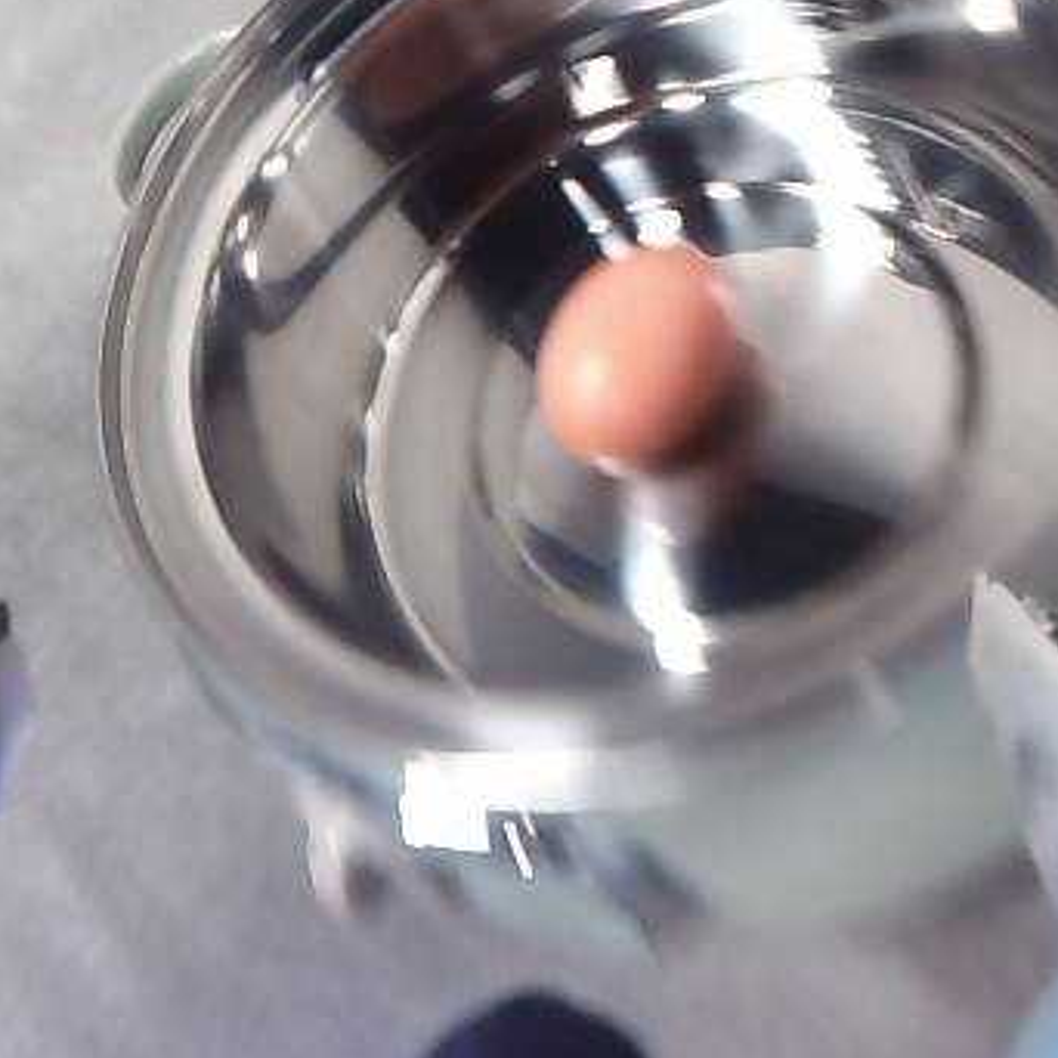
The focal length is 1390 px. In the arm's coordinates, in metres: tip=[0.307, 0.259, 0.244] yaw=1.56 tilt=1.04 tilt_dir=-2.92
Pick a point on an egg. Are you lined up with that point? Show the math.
Egg: at (632, 357)
Going straight down, the gripper lands at: (865, 1056)
Gap right in the image ≈ -0.020 m
Gap up in the image ≈ 0.130 m
Image right, in the arm's axes = (cos(yaw), sin(yaw)) = (cos(1.56), sin(1.56)) = (0.011, 1.000)
Image up, in the arm's axes = (-sin(yaw), cos(yaw)) = (-1.000, 0.011)
Move = gap right × image right + gap up × image up = -0.020 × (0.011, 1.000) + 0.130 × (-1.000, 0.011) = (-0.130, -0.019) m
New position = tip + move = (0.307, 0.259) + (-0.130, -0.019) = (0.177, 0.240) m
Distance to move = √((-0.130)² + (-0.019)²) = 0.131 m
Lined up (within 0.02 m)? 0.131 ≥ 0.02, so no
